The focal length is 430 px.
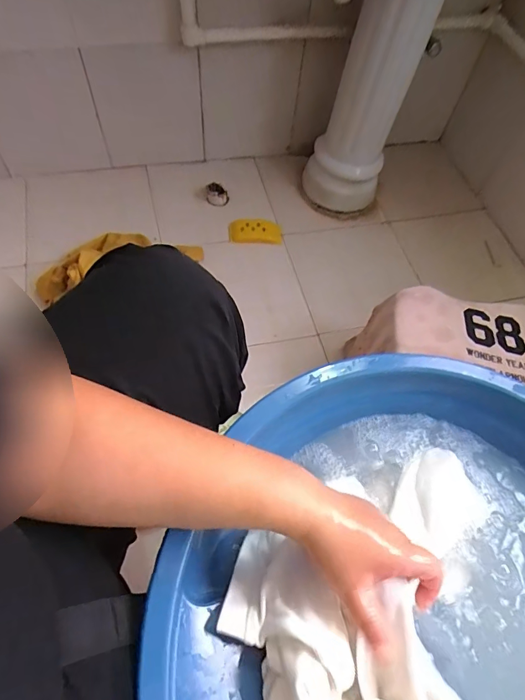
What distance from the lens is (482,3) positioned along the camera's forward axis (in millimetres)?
971

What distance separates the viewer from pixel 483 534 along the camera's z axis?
0.43 meters

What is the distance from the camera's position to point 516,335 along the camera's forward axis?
746 millimetres

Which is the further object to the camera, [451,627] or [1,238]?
[1,238]

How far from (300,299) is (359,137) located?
387 millimetres

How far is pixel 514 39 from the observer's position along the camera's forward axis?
38.62 inches

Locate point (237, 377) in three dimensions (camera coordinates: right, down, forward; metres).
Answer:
(-0.024, 0.027, 0.419)

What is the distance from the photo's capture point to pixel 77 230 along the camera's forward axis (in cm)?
120.1

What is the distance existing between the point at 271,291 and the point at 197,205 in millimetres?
333

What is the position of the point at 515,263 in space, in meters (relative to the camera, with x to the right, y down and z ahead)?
(0.665, -0.228, 1.127)

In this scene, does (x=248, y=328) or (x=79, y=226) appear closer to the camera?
(x=248, y=328)

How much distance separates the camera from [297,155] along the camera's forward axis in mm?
1269

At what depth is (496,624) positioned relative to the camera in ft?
1.30

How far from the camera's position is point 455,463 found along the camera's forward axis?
0.46m

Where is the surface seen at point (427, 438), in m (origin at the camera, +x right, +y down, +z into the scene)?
(0.184, 0.098, 0.476)

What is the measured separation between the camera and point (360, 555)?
1.004 feet

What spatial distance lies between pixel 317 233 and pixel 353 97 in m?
0.32

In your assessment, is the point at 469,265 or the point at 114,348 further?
the point at 469,265

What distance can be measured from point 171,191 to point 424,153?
0.77 meters

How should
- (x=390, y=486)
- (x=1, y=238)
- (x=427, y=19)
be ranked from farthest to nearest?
(x=1, y=238) → (x=427, y=19) → (x=390, y=486)

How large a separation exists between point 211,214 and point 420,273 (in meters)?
0.56

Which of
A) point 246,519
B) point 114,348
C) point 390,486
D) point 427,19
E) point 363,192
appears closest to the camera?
point 246,519

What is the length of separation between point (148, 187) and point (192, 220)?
0.505 feet
